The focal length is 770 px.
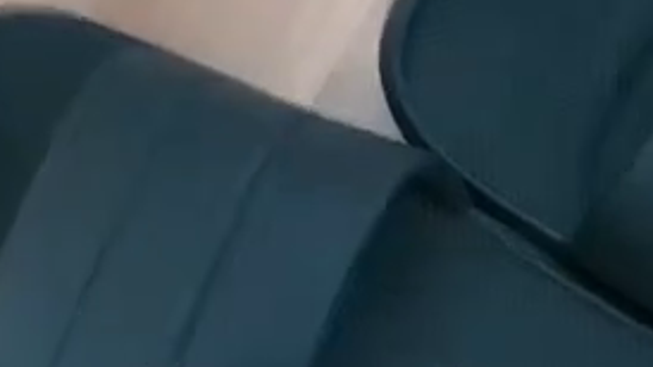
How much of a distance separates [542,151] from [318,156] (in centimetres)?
4.6

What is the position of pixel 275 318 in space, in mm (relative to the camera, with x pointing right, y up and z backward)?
(-8, -21, -120)

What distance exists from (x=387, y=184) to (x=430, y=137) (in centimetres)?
3.3

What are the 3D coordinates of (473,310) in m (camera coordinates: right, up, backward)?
(0.027, -0.024, -0.147)

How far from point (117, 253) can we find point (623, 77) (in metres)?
0.096

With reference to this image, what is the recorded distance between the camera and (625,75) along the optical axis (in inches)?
5.80

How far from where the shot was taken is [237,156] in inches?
5.15

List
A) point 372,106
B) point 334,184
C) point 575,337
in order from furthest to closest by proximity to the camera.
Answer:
1. point 372,106
2. point 575,337
3. point 334,184

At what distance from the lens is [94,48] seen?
15.2cm

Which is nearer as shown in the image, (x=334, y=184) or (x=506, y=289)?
(x=334, y=184)

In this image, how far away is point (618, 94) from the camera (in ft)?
0.483

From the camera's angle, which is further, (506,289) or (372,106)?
(372,106)

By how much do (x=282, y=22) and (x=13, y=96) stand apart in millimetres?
65

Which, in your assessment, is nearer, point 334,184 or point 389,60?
point 334,184

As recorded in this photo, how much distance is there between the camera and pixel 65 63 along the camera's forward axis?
15.2 centimetres

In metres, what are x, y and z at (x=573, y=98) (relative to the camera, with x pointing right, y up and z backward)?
(0.044, 0.015, -0.149)

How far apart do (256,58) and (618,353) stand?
102 mm

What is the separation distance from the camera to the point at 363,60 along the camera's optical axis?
0.599ft

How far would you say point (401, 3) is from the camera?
6.13 inches

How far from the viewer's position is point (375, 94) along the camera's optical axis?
0.595ft

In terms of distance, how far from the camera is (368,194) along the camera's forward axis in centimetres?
12.2

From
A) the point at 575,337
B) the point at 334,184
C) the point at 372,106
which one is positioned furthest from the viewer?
the point at 372,106

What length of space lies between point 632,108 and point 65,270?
0.349ft
